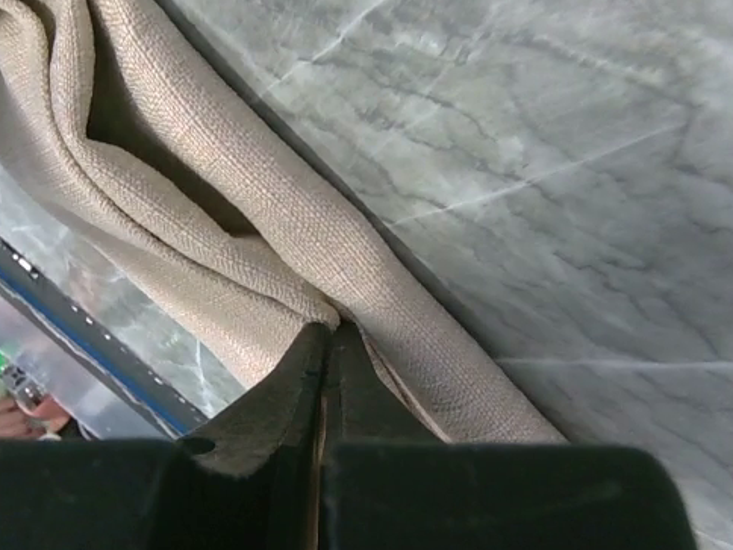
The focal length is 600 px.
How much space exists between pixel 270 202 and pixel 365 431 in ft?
0.18

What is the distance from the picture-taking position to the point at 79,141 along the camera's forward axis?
0.433 feet

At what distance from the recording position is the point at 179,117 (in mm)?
116

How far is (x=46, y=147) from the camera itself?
0.460 feet

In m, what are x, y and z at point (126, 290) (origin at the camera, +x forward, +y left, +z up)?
(0.255, 0.104, -0.007)

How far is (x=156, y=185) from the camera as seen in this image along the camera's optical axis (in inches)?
5.32

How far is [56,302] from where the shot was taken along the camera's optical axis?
34.7 cm

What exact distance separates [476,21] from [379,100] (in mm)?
23

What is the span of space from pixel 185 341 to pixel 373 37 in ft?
0.64

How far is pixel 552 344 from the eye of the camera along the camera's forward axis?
4.56 inches

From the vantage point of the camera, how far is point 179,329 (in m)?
0.25

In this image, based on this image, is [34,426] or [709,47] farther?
[34,426]

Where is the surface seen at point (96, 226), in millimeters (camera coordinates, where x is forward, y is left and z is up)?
(160, 74, 13)

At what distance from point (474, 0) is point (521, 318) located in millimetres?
61

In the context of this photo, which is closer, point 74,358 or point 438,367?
point 438,367

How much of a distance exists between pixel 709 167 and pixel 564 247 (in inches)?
1.05

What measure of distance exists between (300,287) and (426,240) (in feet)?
0.11

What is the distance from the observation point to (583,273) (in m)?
0.10

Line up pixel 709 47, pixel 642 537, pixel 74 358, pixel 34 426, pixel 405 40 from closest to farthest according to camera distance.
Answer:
pixel 642 537
pixel 709 47
pixel 405 40
pixel 74 358
pixel 34 426

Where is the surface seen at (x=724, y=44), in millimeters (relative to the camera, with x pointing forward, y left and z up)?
(64, -39, 25)

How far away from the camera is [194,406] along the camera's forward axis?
1.089 feet

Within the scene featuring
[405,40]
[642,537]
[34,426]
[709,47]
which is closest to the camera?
[642,537]
